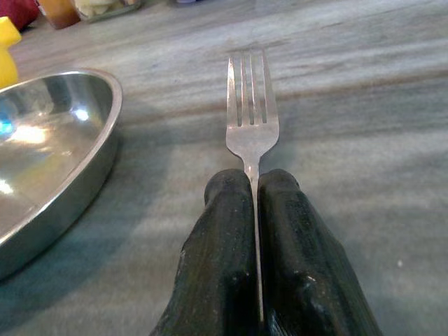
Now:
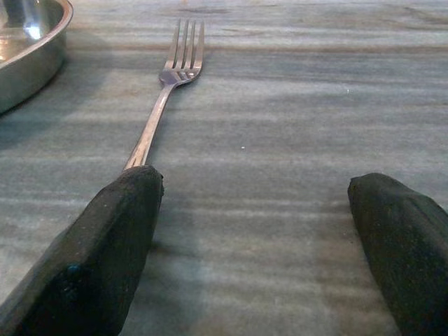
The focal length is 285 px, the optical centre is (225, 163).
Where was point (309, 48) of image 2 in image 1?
[416, 75]
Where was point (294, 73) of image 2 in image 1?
[415, 118]
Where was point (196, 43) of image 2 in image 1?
[262, 93]
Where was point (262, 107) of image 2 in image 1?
[395, 182]
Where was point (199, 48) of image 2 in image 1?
[271, 99]
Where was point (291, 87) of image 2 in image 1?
[422, 142]
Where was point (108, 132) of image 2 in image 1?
hidden
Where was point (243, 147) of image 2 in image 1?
[399, 262]
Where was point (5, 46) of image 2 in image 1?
[53, 132]
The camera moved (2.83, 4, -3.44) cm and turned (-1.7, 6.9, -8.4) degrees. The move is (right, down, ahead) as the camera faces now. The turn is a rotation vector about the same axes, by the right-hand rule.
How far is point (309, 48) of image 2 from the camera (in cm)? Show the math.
Same point in image 1: (416, 75)
Lens distortion: small
With the camera's turn undone = (416, 75) rotated by (1.7, -6.9, 8.4) degrees = (381, 97)
Parallax in x = 381 - 309 = 72 px
Pixels from centre = 381 - 225 = 156 px
Depth = (focal length * move right - pixels from centre * move ahead) / parallax = (285 * 2.83 - 156 * (-3.44)) / 72 = (806.55 - (-536.64)) / 72 = 1343.19 / 72 = 18.7 cm
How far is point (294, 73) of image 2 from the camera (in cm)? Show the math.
Same point in image 1: (415, 118)
Lens distortion: small
With the camera's turn undone = (415, 118) rotated by (1.7, -6.9, 8.4) degrees = (374, 137)
Parallax in x = 374 - 294 = 80 px
Pixels from centre = 374 - 225 = 149 px
Depth = (focal length * move right - pixels from centre * move ahead) / parallax = (285 * 2.83 - 149 * (-3.44)) / 80 = (806.55 - (-512.56)) / 80 = 1319.11 / 80 = 16.5 cm
